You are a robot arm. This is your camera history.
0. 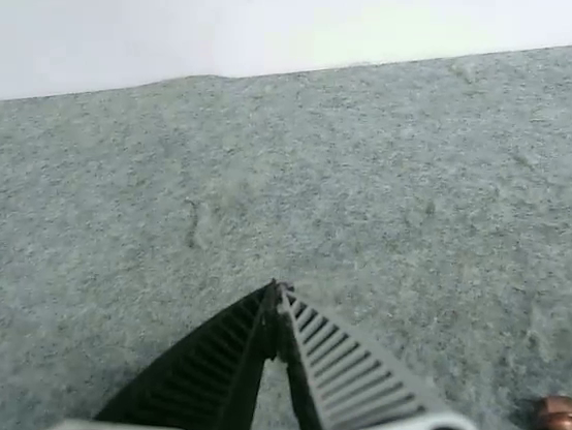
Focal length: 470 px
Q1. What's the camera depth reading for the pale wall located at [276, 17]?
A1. around 40.0 cm

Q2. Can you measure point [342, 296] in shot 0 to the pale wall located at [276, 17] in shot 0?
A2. around 26.9 cm

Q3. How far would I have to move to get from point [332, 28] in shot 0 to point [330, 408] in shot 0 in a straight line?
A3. around 37.6 cm

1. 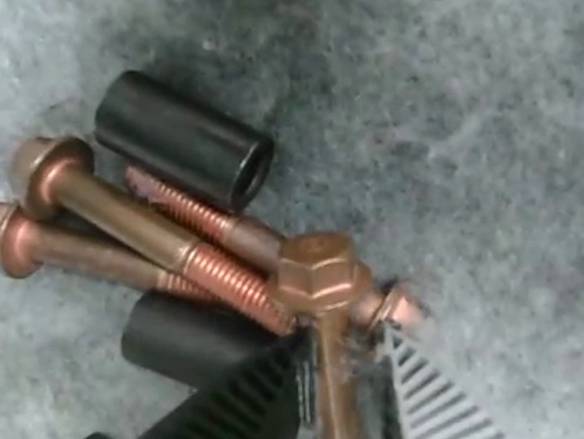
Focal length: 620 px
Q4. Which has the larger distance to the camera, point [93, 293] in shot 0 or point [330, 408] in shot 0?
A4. point [93, 293] in shot 0

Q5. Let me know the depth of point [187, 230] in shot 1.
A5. around 13.4 cm

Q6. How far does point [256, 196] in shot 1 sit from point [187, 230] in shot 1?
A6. around 1.7 cm

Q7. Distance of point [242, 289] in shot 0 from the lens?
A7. around 24.7 cm

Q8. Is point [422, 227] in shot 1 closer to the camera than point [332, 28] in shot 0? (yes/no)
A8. yes

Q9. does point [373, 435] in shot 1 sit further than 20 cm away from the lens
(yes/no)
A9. no

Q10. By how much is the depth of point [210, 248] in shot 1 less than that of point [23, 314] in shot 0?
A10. 12.5 cm

